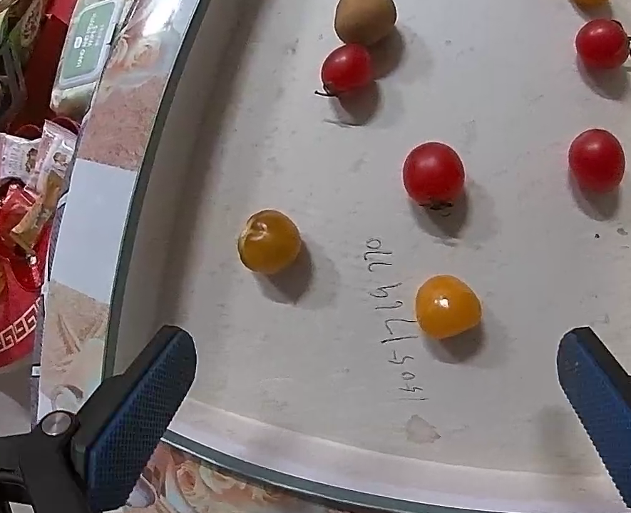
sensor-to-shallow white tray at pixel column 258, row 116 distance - 17.2cm
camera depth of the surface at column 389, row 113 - 16.0cm
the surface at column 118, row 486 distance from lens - 7.3cm
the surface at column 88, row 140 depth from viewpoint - 19.5cm
